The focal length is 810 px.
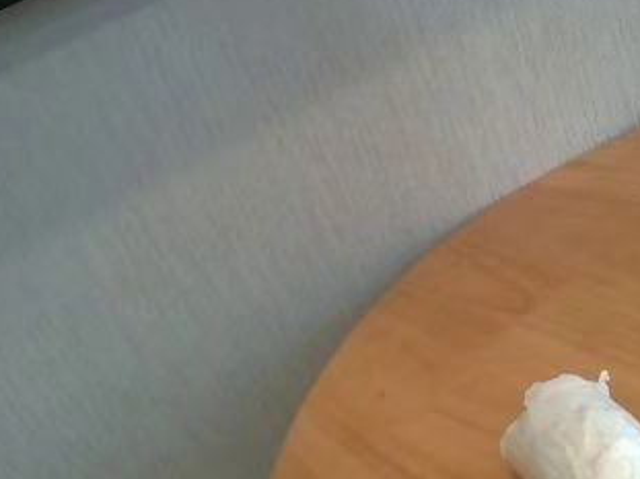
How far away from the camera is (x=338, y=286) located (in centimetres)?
54.6

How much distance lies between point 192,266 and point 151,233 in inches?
1.31

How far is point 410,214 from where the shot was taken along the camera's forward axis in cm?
54.5

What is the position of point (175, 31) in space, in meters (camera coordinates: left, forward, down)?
(0.080, 0.465, -0.116)

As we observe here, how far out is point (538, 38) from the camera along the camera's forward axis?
53.0cm

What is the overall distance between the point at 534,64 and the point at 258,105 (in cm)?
18.8

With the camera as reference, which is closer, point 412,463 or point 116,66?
point 412,463

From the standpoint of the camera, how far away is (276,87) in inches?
19.34

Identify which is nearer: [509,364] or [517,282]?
[509,364]

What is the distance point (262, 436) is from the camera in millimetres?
567

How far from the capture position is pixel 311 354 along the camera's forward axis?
556 mm

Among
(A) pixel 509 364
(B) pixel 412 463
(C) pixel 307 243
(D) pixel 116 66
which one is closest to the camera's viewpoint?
(B) pixel 412 463

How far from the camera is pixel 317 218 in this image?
527mm

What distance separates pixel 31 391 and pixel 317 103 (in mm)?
251

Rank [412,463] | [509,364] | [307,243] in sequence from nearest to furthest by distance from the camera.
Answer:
[412,463] < [509,364] < [307,243]

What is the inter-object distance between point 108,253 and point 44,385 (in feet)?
0.310

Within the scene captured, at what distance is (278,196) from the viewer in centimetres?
51.4

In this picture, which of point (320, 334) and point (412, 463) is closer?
point (412, 463)

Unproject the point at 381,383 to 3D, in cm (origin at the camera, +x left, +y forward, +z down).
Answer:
(-3.4, 43.5, 7.8)

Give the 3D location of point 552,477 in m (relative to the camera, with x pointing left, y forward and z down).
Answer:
(-0.083, 0.279, 0.085)

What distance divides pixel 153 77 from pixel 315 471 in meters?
0.238

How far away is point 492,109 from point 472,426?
24.3 centimetres

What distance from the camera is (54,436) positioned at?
522mm
